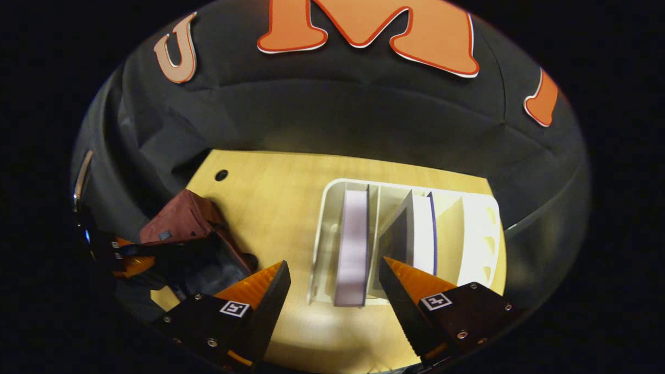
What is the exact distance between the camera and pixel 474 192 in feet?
1.545

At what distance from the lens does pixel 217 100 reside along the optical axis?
0.324 m

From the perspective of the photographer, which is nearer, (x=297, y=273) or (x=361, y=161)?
(x=297, y=273)

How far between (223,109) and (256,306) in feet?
1.566

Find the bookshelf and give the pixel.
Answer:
(479, 233)

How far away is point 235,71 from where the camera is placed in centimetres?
23.9

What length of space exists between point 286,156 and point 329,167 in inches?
5.89

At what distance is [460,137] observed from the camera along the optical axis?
0.326 m

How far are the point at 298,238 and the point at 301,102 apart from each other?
13.38 inches

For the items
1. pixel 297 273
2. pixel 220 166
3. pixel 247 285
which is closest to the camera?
pixel 247 285

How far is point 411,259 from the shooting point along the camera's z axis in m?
0.160

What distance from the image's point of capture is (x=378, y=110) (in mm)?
314

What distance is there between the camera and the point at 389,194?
285mm

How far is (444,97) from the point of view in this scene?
0.762 ft

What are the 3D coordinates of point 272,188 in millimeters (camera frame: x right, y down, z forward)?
(-170, 6, 481)

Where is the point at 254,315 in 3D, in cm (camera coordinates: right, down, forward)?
(-3.9, 7.5, 6.1)

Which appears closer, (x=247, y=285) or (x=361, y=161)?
(x=247, y=285)

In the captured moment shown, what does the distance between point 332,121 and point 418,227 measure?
0.305 metres
